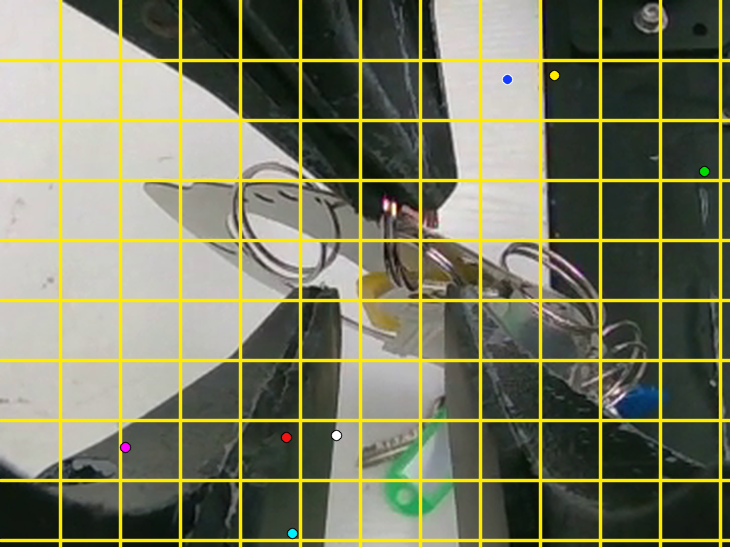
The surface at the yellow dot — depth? 380 millimeters
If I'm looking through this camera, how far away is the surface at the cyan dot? 87 millimeters
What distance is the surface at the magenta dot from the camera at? 83 millimeters
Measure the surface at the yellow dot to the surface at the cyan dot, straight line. 327 millimeters
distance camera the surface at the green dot 356 millimeters
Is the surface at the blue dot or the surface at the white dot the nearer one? the surface at the white dot
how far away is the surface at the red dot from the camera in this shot 86 millimeters
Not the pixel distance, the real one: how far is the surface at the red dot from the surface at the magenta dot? 15 millimeters
